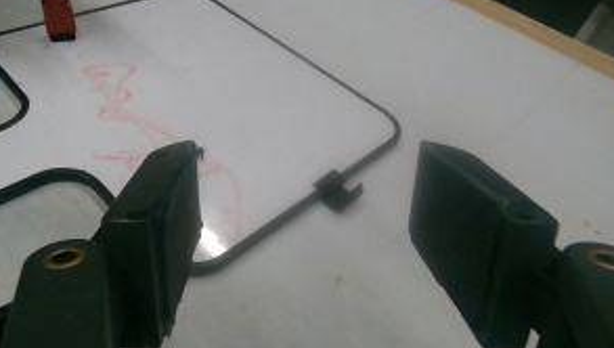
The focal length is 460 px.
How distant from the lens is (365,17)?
1.210 ft

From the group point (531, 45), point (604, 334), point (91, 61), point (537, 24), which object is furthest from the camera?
point (537, 24)

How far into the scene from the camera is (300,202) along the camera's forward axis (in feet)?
0.693

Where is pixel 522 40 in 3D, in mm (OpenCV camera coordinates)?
(181, -112, 395)

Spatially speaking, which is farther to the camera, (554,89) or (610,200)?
(554,89)

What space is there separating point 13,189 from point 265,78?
150mm

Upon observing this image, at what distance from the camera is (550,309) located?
7.3cm

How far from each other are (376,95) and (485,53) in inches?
4.99

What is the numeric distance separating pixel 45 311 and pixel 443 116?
0.887 ft

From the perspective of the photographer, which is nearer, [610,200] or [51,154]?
[51,154]

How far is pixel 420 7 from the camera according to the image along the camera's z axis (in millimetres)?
402

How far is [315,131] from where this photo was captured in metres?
0.251

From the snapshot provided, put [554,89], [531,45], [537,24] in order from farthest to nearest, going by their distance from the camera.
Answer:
[537,24] → [531,45] → [554,89]

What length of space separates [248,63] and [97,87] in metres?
0.092

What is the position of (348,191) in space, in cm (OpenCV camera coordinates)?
(2.0, 0.8, 22.2)

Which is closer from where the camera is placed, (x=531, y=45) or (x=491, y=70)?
(x=491, y=70)

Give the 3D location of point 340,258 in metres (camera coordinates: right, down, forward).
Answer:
(0.014, 0.036, 0.199)

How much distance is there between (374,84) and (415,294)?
0.499 ft

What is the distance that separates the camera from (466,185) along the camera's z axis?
0.087 metres

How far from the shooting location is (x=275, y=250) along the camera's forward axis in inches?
7.64

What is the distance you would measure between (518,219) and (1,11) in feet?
1.062

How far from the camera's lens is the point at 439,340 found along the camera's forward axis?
183 mm

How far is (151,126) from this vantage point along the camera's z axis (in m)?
0.225
